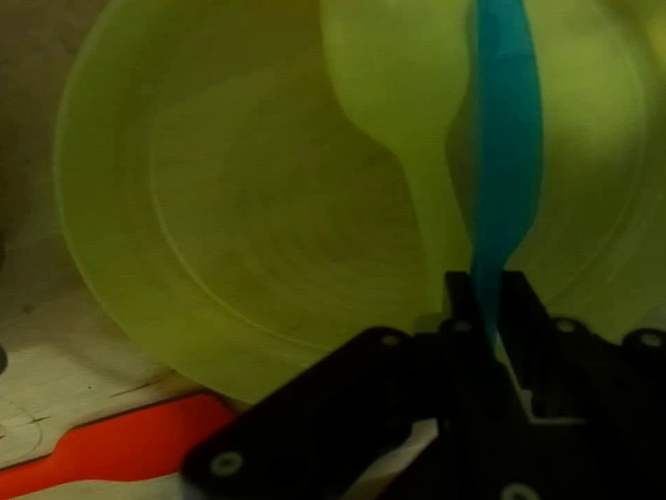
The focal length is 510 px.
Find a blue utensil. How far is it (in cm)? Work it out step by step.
Position in the image: (506, 153)
Opposite edges: (476, 169), (542, 169)
Apparent span = 542 - 476 = 66 px
True span ≈ 2.0 cm
Depth = focal length × true span / apparent span = 510 × 2.0 / 66 = 15.5 cm
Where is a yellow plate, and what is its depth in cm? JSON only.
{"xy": [101, 180], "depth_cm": 14.0}
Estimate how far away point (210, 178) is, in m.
0.150
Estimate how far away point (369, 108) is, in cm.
13.9
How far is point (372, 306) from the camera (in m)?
0.191
